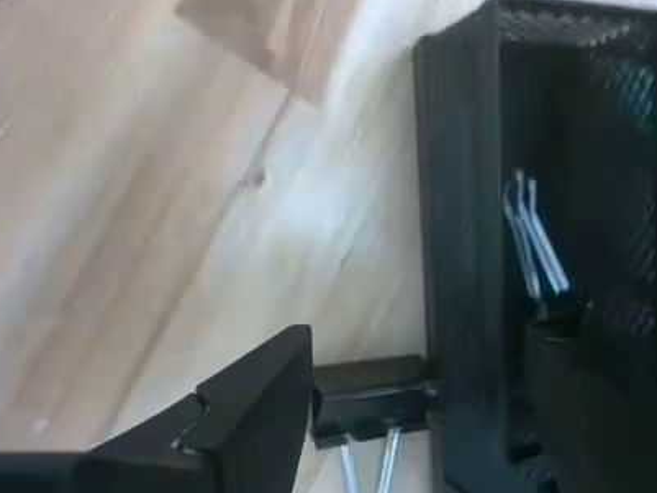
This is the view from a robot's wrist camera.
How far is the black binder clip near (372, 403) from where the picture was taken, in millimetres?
138
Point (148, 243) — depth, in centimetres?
12.7
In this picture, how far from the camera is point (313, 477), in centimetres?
14.3
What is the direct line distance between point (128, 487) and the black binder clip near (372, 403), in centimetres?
10.2
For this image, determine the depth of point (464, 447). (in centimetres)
13.2
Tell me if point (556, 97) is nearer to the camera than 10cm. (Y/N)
N
